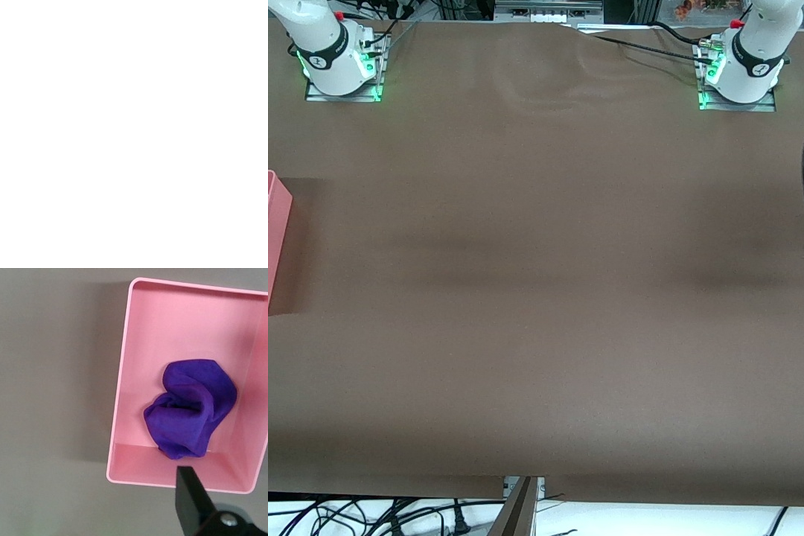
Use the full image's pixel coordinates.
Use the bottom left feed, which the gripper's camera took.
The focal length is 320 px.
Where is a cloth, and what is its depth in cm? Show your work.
Location: (190, 409)
Edges: (161, 450), (214, 361)
Size in the image = √((214 - 161)² + (450 - 361)²) = 104 px
Actual size ≈ 18.6 cm
Depth = focal length × actual size / size in the image = 320 × 18.6 / 104 = 57.2 cm
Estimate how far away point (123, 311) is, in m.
0.53
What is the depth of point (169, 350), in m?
0.55
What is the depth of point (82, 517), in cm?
65.8
